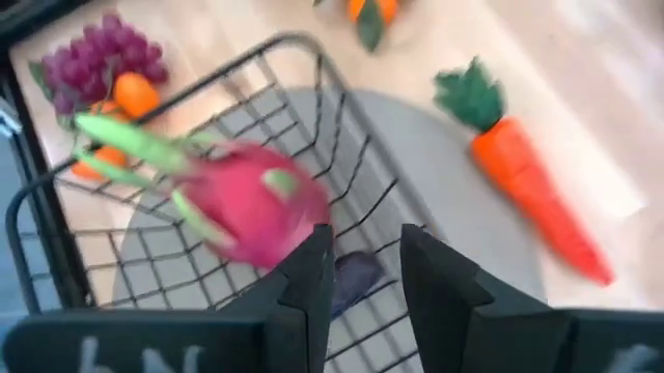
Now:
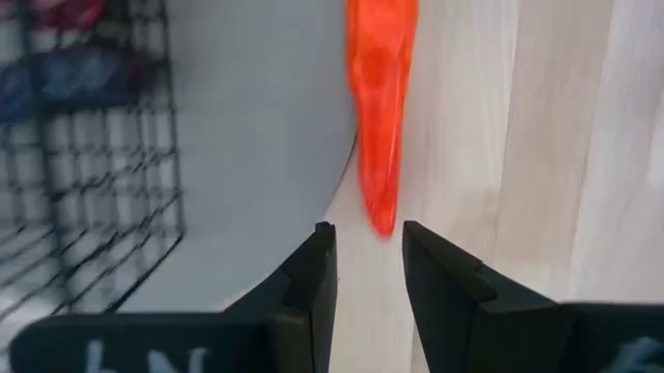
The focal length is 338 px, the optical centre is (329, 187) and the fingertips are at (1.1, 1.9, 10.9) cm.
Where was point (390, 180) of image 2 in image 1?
[572, 232]
